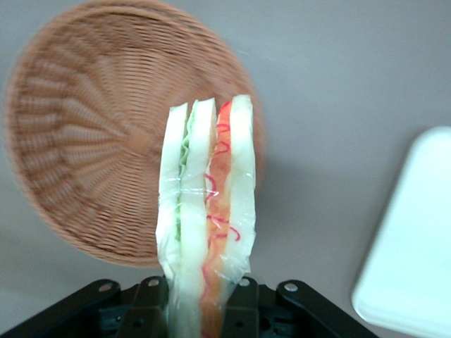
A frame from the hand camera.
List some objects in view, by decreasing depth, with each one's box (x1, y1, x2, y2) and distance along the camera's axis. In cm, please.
1. white plastic tray: [352, 127, 451, 338]; 35.8 cm
2. brown wicker basket: [6, 0, 265, 267]; 33.0 cm

